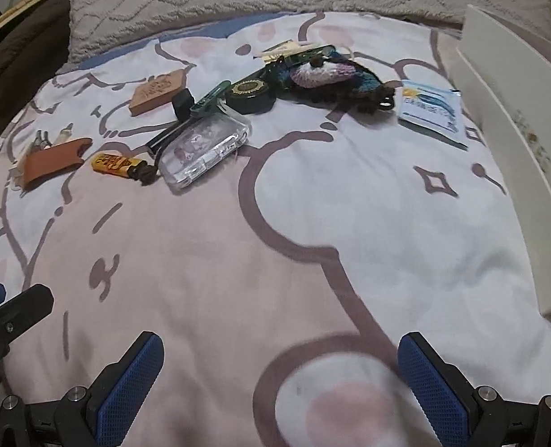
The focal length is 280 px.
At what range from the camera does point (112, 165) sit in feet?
0.788

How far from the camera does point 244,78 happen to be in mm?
261

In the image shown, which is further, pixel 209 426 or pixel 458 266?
pixel 458 266

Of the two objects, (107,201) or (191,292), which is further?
(107,201)

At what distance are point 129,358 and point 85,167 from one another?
0.267m

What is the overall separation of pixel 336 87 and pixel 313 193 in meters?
0.109

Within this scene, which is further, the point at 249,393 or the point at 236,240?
the point at 236,240

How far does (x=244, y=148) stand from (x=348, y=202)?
0.323 feet

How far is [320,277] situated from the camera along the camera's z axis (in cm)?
15.5

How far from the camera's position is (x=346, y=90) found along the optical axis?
21.7 centimetres

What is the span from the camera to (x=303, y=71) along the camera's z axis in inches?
8.58

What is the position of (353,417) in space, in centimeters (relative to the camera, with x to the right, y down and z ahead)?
(3.9, 9.7, 11.1)

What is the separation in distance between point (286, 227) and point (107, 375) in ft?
0.433

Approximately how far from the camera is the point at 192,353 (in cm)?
14.1

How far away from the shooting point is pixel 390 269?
0.495ft

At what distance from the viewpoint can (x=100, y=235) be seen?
199 mm

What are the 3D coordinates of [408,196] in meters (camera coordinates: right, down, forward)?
(0.091, -0.020, 0.175)
